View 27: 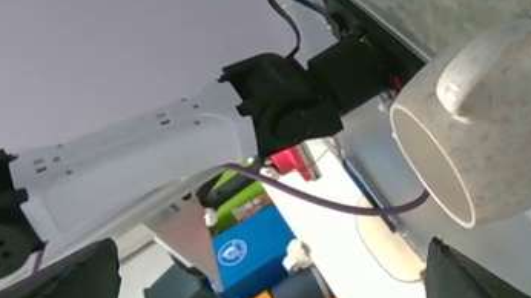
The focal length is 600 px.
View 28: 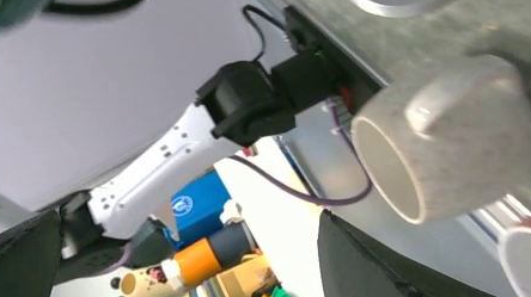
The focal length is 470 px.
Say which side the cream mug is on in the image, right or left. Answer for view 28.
Right.
